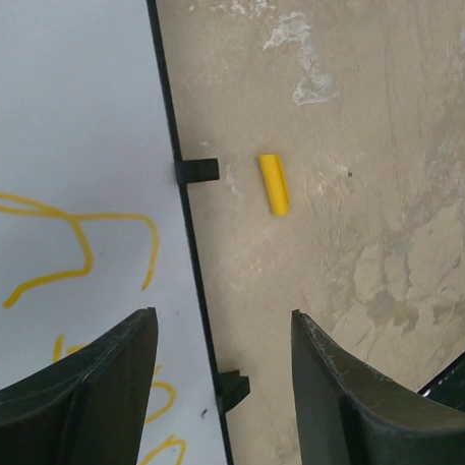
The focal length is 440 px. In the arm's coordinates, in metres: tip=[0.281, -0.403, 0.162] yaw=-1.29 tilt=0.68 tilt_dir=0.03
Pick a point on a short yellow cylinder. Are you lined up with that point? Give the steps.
Short yellow cylinder: pixel (274, 183)
Where the gripper would land, going straight down: (190, 254)
Error right in the picture ≈ 0.056 m
Error up in the picture ≈ 0.041 m
Picture right, in the arm's axes = (cos(yaw), sin(yaw)) = (cos(-1.29), sin(-1.29)) = (0.277, -0.961)
Picture up, in the arm's axes = (-sin(yaw), cos(yaw)) = (0.961, 0.277)
Move = error right × picture right + error up × picture up = 0.056 × (0.277, -0.961) + 0.041 × (0.961, 0.277) = (0.055, -0.042) m
Goal = tip + move = (0.281, -0.403) + (0.055, -0.042) = (0.336, -0.445) m
Distance to move = √(0.055² + (-0.042)²) = 0.069 m
Lined up (within 0.02 m)? 0.069 ≥ 0.02, so no
